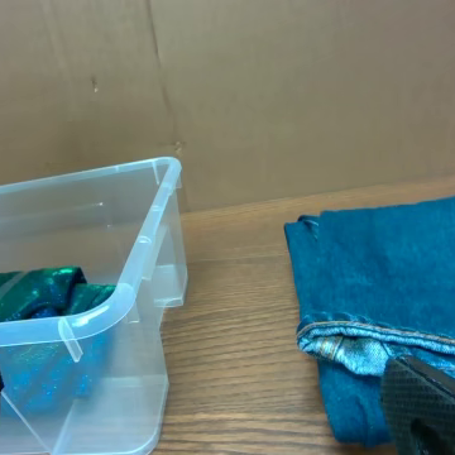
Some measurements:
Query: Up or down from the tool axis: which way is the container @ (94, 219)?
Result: You'd move down.
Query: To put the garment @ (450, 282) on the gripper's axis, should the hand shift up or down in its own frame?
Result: Move the gripper down.
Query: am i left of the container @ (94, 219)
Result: no
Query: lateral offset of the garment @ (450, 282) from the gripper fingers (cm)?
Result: Looks like 19.8 cm to the right.
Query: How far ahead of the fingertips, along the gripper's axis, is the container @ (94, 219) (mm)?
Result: 368 mm in the pointing direction.
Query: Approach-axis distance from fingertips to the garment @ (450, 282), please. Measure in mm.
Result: Roughly 195 mm ahead of the tips.
